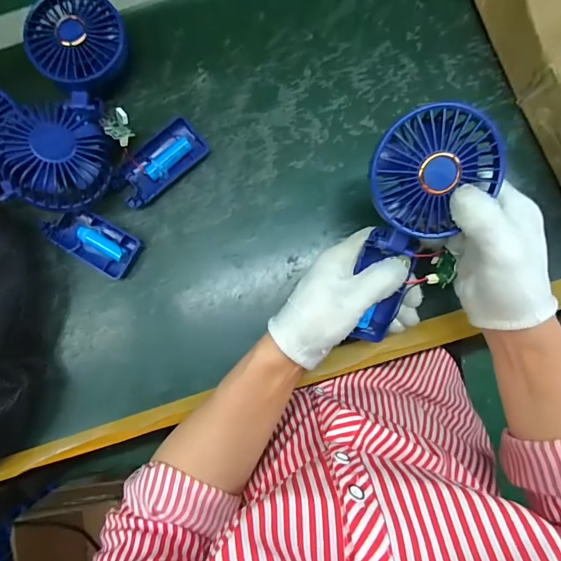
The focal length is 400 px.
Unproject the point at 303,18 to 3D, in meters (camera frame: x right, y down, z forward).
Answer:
(0.022, -0.259, 0.414)

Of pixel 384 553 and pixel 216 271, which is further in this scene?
pixel 216 271

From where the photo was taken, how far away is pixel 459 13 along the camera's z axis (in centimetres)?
41.1

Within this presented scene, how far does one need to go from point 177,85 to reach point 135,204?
5.18 inches

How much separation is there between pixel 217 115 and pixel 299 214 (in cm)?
13.0

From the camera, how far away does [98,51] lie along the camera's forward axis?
37.2cm

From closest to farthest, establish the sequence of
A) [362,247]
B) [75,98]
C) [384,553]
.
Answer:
[384,553], [362,247], [75,98]

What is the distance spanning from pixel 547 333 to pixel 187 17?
43.4 centimetres

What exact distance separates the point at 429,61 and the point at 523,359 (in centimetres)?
29.4

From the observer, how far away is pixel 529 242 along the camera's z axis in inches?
11.38

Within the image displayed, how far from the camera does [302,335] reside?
0.31 meters

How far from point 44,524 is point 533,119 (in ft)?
3.52

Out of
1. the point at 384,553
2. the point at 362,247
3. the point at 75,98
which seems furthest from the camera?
the point at 75,98

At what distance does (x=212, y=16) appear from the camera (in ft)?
1.36

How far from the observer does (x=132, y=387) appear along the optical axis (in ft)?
1.26

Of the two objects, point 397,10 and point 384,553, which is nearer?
point 384,553

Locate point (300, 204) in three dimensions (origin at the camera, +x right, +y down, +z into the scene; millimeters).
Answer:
(19, -74, 400)

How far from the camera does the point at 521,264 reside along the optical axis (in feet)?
0.93

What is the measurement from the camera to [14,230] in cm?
37.4

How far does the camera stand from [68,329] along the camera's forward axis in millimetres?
392

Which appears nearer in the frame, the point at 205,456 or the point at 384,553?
the point at 384,553

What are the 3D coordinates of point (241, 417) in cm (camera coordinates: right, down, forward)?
(-3.3, 11.3, 32.5)

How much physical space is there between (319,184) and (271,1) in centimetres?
19.1
